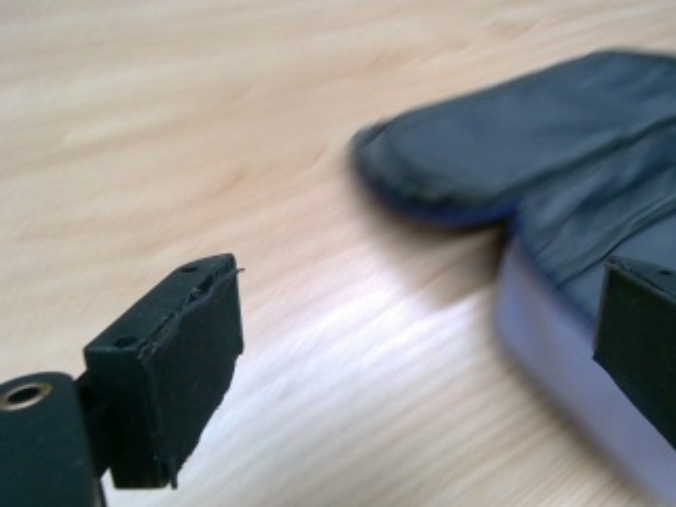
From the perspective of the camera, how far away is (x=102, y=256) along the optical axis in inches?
7.83

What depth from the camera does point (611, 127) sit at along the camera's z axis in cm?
20.8

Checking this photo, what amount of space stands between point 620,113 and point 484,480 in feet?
0.63

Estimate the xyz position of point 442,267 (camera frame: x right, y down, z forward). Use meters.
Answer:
(0.047, 0.006, 0.202)

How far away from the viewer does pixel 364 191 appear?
0.751ft

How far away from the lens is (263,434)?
157 millimetres

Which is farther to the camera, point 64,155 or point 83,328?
point 64,155

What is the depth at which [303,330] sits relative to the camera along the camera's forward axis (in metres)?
0.18

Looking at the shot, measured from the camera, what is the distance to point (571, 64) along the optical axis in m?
0.28

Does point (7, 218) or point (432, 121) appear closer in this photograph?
point (7, 218)

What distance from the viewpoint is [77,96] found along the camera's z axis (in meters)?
0.26

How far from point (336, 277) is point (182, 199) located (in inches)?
3.28

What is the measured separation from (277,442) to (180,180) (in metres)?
0.13

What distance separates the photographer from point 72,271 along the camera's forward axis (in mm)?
194

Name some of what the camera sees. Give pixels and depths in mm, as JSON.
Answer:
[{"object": "case", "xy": [601, 159], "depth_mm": 198}]

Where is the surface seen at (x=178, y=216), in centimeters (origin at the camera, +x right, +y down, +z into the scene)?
(-7.2, -1.7, 21.4)

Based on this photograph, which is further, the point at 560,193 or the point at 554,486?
the point at 560,193

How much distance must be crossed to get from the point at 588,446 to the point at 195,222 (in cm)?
18.3
